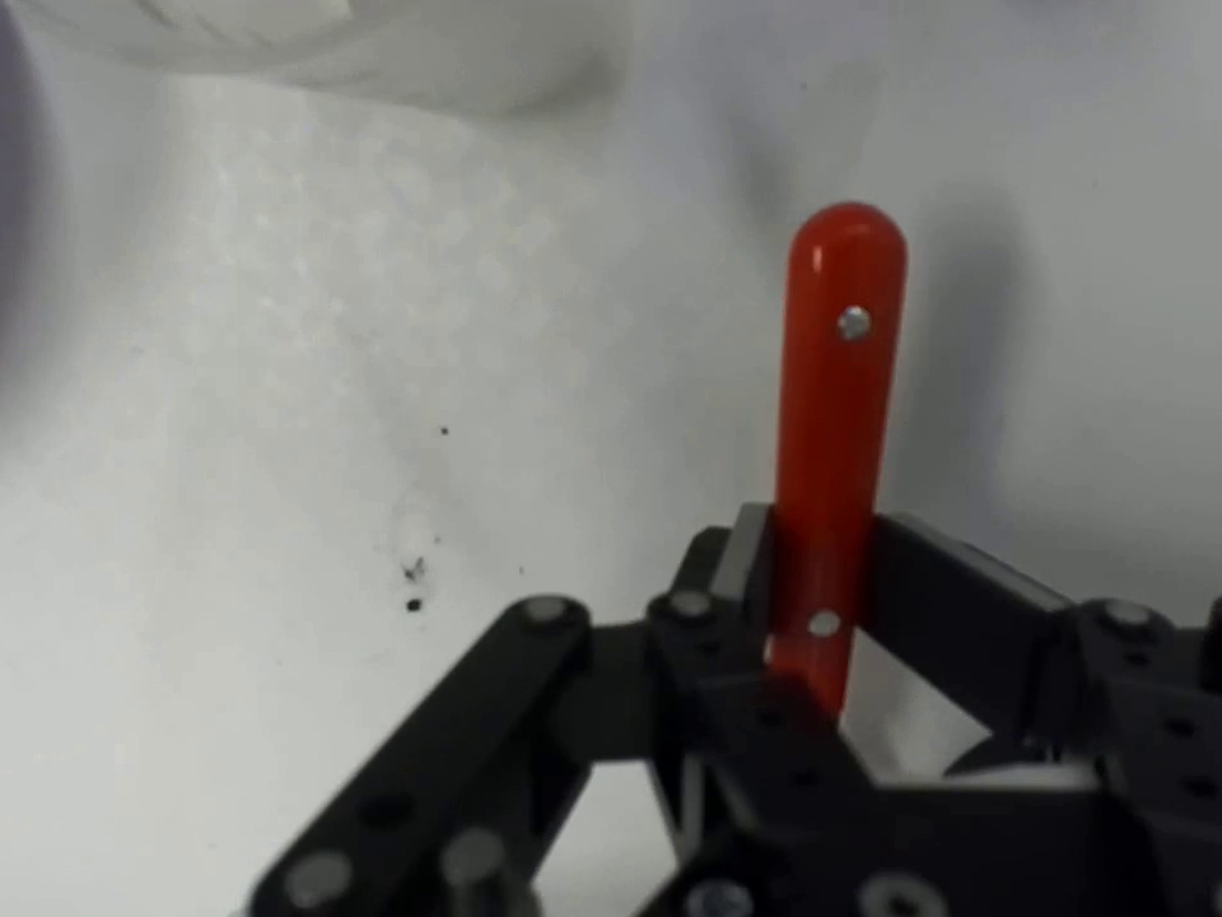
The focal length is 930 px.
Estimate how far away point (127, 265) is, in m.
0.203
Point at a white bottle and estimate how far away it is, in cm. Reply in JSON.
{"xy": [466, 55], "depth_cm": 17.5}
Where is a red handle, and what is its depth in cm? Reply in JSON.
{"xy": [844, 284], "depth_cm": 13.7}
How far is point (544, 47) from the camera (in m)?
0.173
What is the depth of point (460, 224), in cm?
18.7
